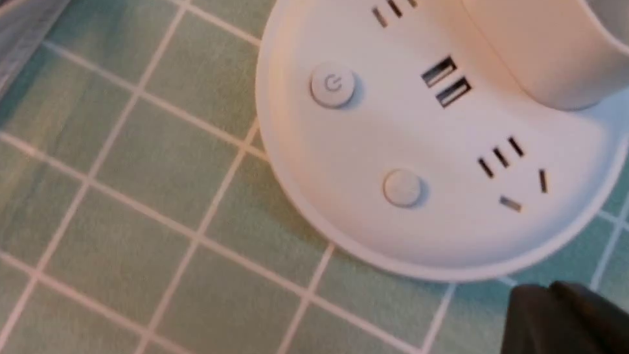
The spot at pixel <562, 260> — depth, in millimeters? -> 225
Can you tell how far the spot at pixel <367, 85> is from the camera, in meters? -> 0.202
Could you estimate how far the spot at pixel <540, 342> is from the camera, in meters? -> 0.096
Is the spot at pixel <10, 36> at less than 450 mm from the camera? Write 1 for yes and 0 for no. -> 1
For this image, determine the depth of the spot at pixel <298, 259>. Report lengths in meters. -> 0.225
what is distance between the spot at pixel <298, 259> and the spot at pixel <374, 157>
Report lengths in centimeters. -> 5.3
